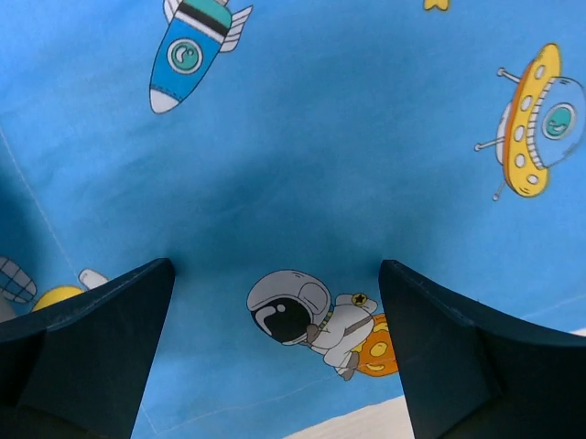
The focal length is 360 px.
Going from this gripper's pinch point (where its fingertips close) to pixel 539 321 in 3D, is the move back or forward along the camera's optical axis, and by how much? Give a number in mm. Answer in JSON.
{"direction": "forward", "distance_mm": 29}

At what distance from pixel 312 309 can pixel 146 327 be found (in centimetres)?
7.0

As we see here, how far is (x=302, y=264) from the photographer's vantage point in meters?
0.152

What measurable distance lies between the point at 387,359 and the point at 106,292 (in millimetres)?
132

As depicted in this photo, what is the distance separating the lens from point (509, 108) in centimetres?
14.2

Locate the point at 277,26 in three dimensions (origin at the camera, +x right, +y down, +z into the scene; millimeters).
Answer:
(-4, -70, 124)

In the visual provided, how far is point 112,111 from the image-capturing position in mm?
126

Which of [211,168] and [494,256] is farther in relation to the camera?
[494,256]

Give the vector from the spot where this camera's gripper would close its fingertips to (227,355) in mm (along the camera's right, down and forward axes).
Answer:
(-22, 42, 12)

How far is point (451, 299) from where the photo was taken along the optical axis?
9.6 cm

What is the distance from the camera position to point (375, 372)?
0.576ft

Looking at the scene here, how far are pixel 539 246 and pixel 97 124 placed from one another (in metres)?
0.194

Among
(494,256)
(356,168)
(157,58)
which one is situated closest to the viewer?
(157,58)

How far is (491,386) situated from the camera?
0.067m

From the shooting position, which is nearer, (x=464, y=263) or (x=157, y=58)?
(x=157, y=58)

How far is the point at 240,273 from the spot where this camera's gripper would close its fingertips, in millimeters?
15

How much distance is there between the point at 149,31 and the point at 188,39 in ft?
0.042

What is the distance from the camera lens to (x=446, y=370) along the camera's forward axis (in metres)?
0.087

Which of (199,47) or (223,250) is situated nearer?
(199,47)

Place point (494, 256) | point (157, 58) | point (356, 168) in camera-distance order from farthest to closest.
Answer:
point (494, 256) > point (356, 168) > point (157, 58)

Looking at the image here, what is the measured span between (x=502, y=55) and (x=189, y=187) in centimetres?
13.1

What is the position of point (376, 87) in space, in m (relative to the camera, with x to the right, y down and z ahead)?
(0.033, -0.052, 0.134)

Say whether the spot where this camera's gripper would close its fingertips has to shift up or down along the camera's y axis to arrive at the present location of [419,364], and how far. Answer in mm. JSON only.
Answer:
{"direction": "down", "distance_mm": 24}

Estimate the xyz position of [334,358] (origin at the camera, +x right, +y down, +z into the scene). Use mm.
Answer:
(22, 64, 170)

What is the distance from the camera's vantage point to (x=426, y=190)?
149 millimetres

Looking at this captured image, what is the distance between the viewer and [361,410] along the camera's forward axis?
18.2cm

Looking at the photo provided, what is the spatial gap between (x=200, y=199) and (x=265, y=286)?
46 millimetres
